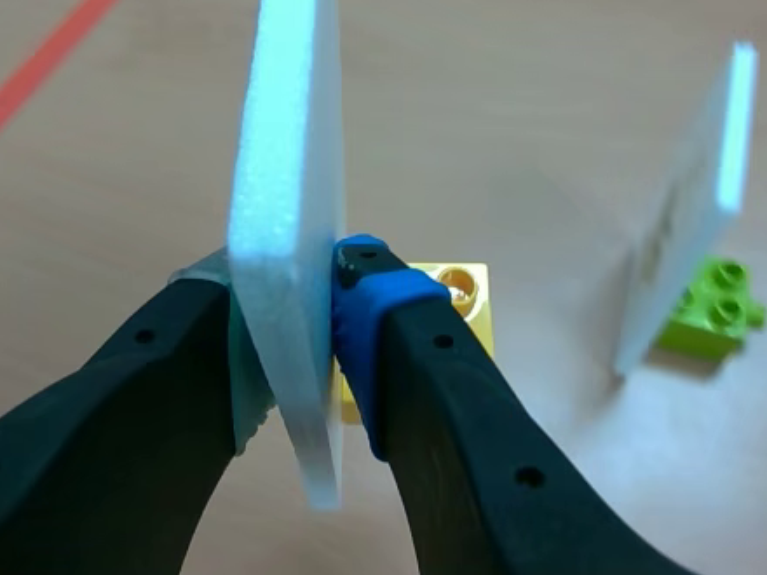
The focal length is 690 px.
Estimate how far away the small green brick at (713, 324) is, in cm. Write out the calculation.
Physical size ~ 3.5 cm
Edges: (693, 356), (747, 272)
Size in the image = sqrt((747 - 693)**2 + (356 - 272)**2) = 100 px
Distance from the camera = focal length * physical size / size in the image = 690 * 3.5 / 100 = 24.1 cm
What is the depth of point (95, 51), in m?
0.38
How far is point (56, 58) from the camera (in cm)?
37.3
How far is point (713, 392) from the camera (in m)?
0.24
